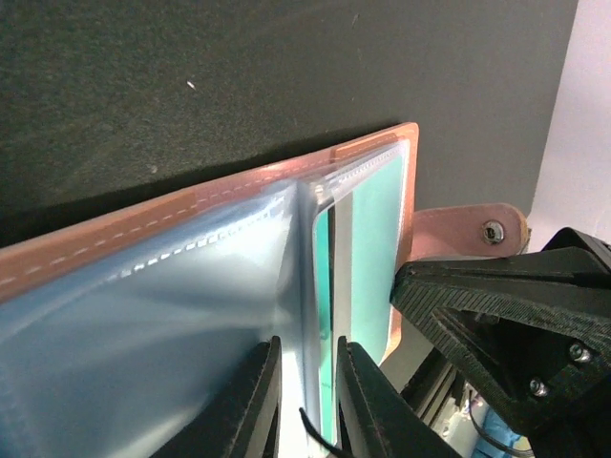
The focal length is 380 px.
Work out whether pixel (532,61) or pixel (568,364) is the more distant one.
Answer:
That would be pixel (532,61).
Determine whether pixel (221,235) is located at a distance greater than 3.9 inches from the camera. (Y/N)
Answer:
N.
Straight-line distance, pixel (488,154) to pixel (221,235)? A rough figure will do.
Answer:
Looks like 10 inches.
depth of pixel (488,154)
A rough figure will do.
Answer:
10 inches from the camera.
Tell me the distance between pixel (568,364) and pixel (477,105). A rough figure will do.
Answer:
~6 inches
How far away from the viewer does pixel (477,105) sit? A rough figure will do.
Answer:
Its depth is about 8 inches.
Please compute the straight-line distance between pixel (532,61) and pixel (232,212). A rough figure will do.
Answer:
roughly 14 inches
